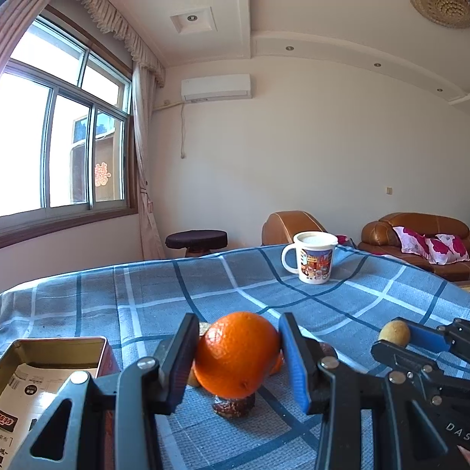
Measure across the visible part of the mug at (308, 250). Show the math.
Real size ≈ 11.8 cm
Edge pixels: (302, 281), (313, 231)
Size in pixels = sqrt((313 - 302)^2 + (281 - 231)^2) = 51 px
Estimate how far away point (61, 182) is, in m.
1.22
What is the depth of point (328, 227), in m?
2.52
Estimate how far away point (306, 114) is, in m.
2.18
